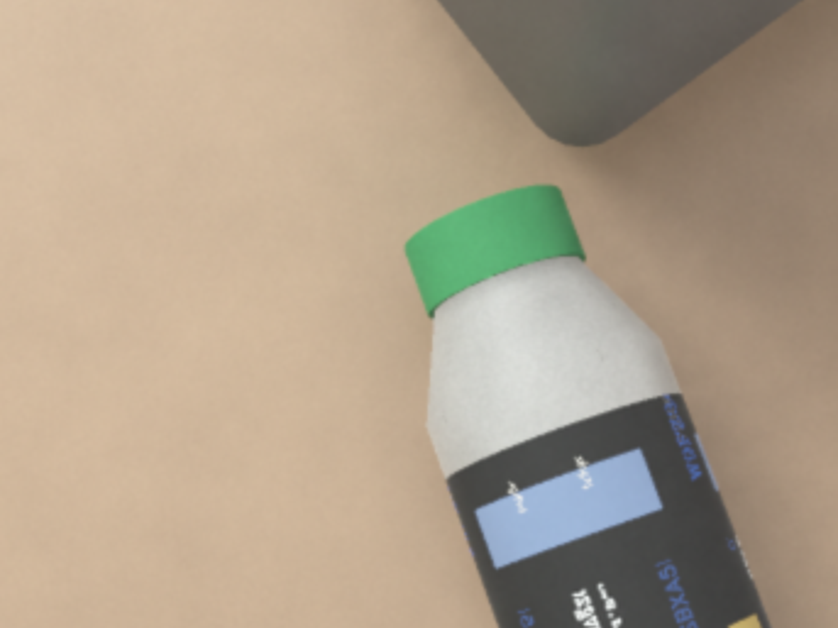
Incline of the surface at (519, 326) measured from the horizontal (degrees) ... 25 degrees
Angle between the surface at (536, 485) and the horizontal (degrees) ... 26 degrees
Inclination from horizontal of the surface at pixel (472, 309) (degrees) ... 41 degrees
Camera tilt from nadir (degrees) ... 12 degrees
